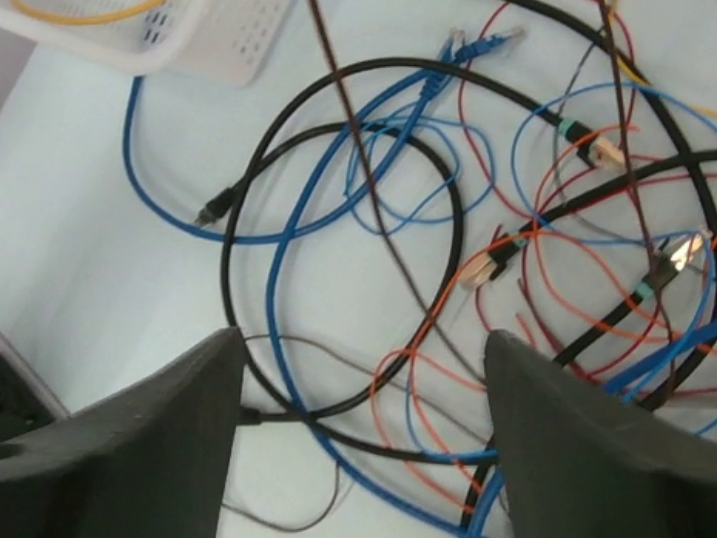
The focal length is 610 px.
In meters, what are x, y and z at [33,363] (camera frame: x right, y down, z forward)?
(-0.269, 0.078, 0.499)

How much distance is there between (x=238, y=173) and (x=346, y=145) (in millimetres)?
89

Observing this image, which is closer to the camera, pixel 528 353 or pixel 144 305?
pixel 528 353

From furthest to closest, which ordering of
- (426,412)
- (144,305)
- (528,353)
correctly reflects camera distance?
(144,305) > (426,412) > (528,353)

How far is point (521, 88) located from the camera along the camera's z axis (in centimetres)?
35.8

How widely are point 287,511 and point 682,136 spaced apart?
31.1cm

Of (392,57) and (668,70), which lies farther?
(392,57)

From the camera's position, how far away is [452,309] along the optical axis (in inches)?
13.77

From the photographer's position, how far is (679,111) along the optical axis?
1.037 ft

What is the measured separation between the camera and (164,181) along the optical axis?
1.544 feet

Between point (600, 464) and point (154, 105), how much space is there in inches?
19.29

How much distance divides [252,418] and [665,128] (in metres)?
0.295

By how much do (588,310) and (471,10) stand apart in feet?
0.671

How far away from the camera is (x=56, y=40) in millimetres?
393

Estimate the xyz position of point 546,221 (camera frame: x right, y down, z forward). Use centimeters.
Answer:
(10.4, -2.6, 33.0)

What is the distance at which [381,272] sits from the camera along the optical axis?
37.4cm

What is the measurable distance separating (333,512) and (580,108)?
27.6 cm

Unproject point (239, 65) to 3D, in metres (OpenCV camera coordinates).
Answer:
(-0.082, -0.141, 0.420)

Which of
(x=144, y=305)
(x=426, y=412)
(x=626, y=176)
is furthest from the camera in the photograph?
(x=144, y=305)

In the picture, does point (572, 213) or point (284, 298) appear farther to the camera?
point (284, 298)

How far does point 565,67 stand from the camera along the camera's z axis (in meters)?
0.349

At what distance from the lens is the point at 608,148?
32.1 centimetres

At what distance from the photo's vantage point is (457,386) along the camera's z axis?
1.113 ft
